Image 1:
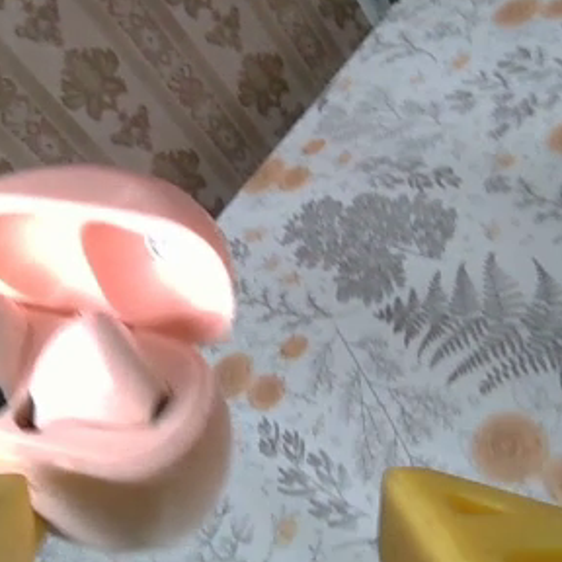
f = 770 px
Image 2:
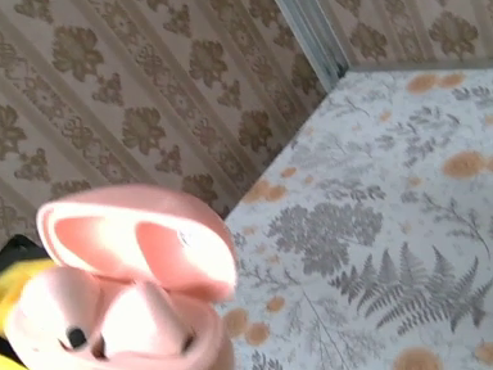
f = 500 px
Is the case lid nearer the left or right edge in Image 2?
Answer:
left
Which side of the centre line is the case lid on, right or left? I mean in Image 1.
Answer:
left
